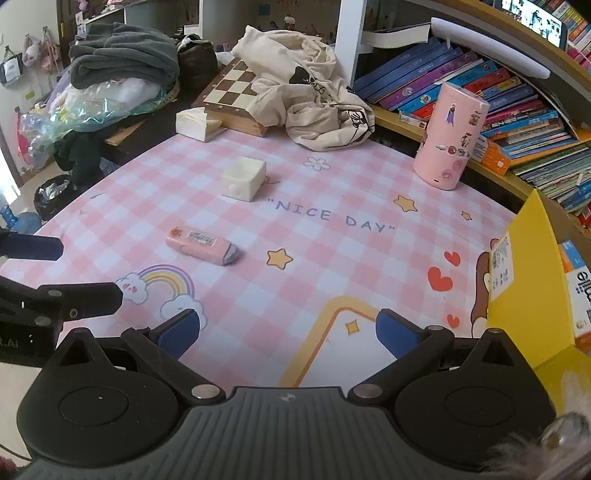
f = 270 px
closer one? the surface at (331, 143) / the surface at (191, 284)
surface at (191, 284)
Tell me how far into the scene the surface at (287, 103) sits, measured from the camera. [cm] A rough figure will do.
40
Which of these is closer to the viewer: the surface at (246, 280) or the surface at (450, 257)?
surface at (246, 280)
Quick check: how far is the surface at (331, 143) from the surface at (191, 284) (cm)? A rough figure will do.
31
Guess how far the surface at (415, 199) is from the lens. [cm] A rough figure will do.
36
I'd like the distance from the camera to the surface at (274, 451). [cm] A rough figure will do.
4
